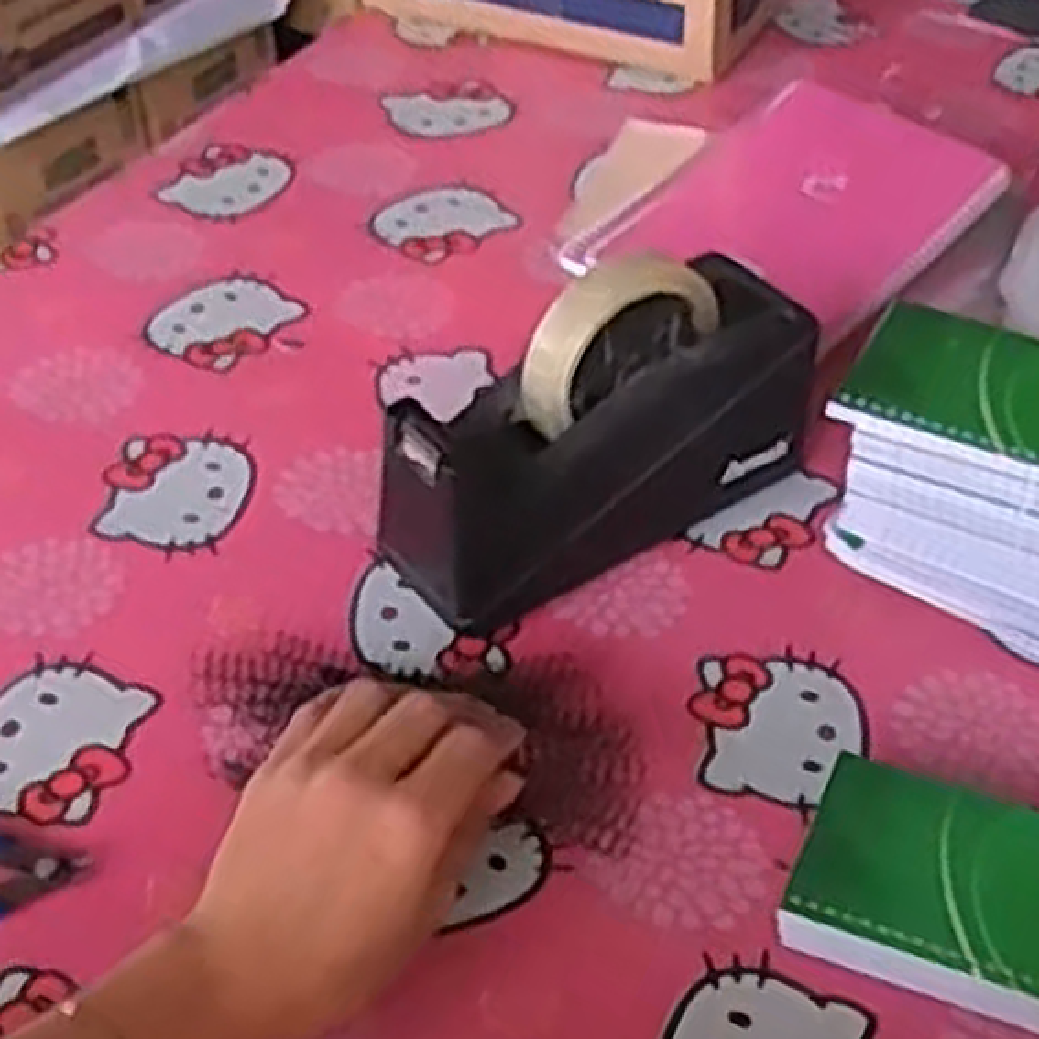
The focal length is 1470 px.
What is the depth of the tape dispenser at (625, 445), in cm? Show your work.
Edge pixels: (377, 554), (802, 306)
Real size ≈ 21.8 cm
Size in the image = √((802 - 377)² + (554 - 306)²) = 492 px
Distance from the camera = focal length × real size / size in the image = 1470 × 21.8 / 492 = 65.1 cm
